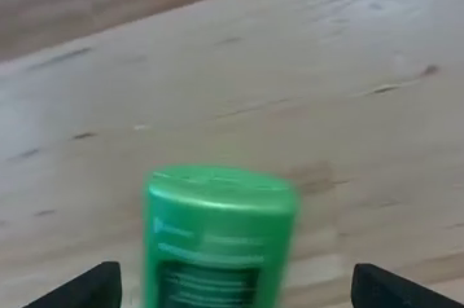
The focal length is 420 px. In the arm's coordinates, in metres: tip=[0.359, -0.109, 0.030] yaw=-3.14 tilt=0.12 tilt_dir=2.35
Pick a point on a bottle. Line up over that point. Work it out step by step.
Bottle: at (222, 209)
Where the gripper would land: (236, 283)
Offset right in the picture ≈ -0.005 m
Offset up in the picture ≈ 0.024 m
Picture right, in the arm's axes = (cos(yaw), sin(yaw)) = (cos(-3.14), sin(-3.14)) = (-1.000, -0.002)
Picture up, in the arm's axes = (-sin(yaw), cos(yaw)) = (0.002, -1.000)
Move = offset right × picture right + offset up × picture up = -0.005 × (-1.000, -0.002) + 0.024 × (0.002, -1.000) = (0.005, -0.024) m
Goal = tip + move = (0.359, -0.109) + (0.005, -0.024) = (0.364, -0.133) m
Distance to move = √(0.005² + (-0.024)²) = 0.025 m
Lined up before moving (within 0.02 m)? 0.025 ≥ 0.02, so no
